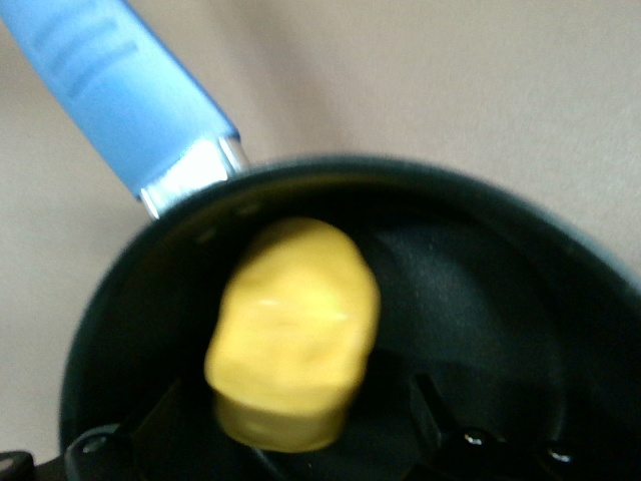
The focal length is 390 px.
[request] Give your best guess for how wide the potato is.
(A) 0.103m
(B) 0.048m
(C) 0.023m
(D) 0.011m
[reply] (B) 0.048m
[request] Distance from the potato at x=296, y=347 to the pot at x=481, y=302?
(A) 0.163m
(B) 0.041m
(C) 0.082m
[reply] (C) 0.082m
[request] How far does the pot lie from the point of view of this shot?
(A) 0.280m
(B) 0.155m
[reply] (B) 0.155m
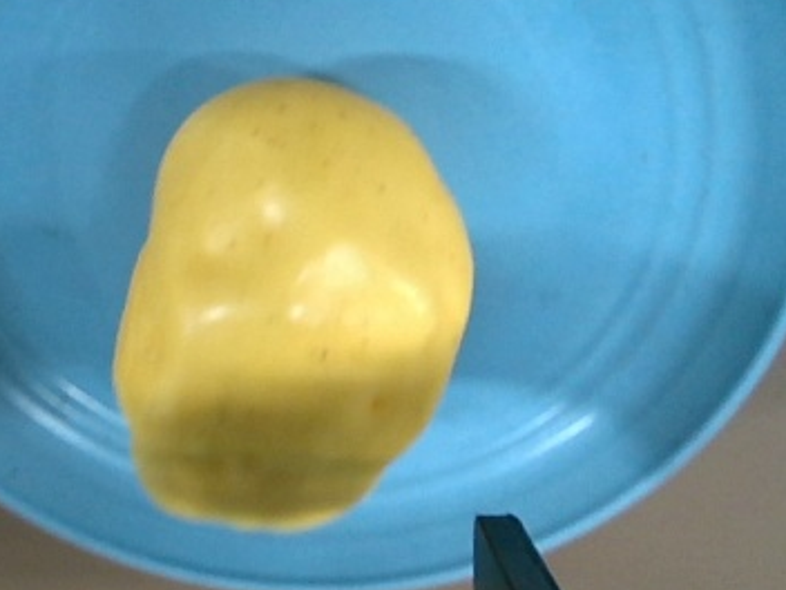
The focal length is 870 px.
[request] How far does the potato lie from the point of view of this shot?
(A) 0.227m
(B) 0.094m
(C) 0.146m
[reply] (C) 0.146m
